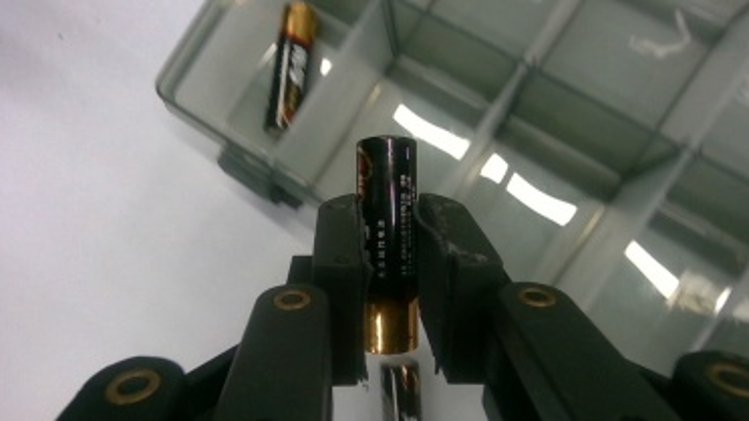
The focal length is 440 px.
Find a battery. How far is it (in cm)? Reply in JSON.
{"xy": [298, 25], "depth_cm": 16.5}
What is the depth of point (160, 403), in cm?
5.6
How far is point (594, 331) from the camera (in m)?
0.065
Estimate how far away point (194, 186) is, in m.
0.182
